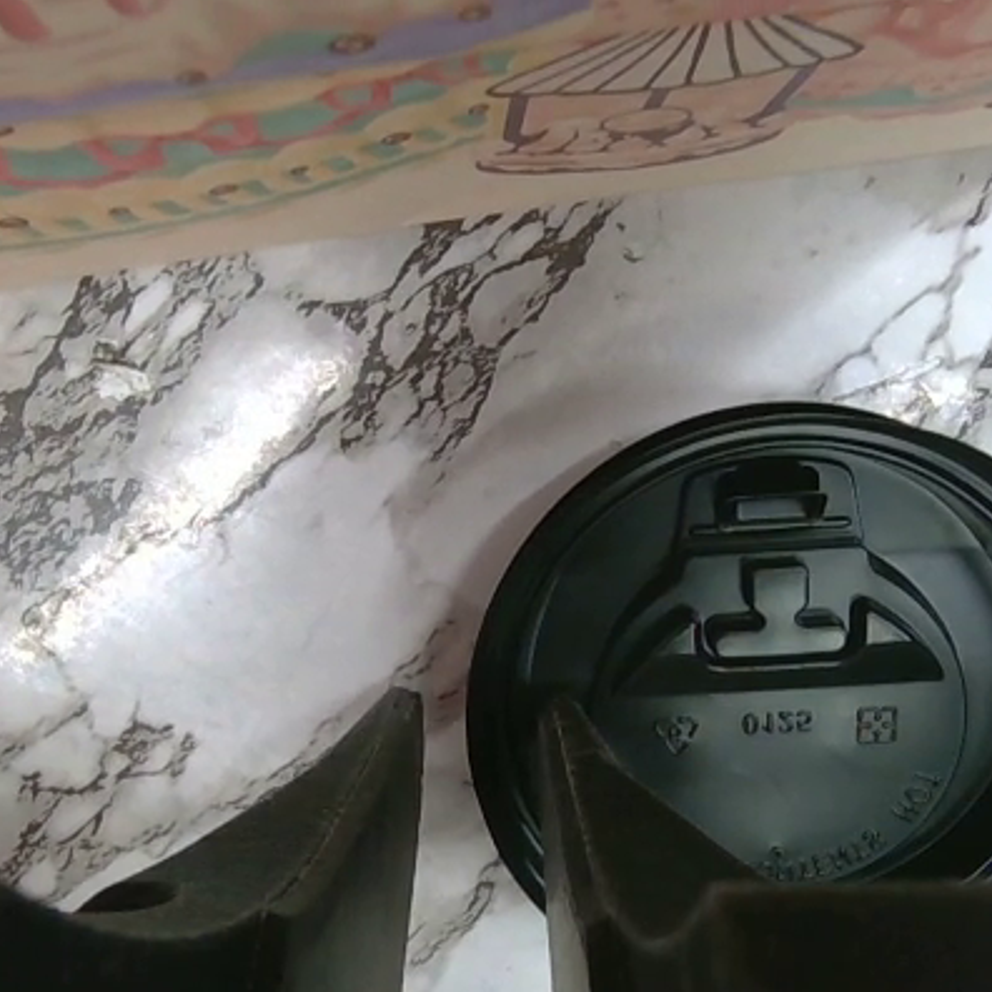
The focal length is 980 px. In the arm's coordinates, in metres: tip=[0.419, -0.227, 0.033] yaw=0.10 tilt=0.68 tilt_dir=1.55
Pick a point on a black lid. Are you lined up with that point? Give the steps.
Black lid: pixel (827, 625)
Spot straight below the gripper: (478, 716)
Offset right in the picture ≈ 0.053 m
Offset up in the picture ≈ 0.014 m
Picture right, in the arm's axes = (cos(yaw), sin(yaw)) = (cos(0.10), sin(0.10)) = (0.995, 0.100)
Picture up, in the arm's axes = (-sin(yaw), cos(yaw)) = (-0.100, 0.995)
Move = offset right × picture right + offset up × picture up = 0.053 × (0.995, 0.100) + 0.014 × (-0.100, 0.995) = (0.051, 0.019) m
Target = tip + move = (0.419, -0.227) + (0.051, 0.019) = (0.470, -0.208) m
Length of the move = √(0.051² + 0.019²) = 0.054 m
Lined up (within 0.02 m)? 0.054 ≥ 0.02, so no
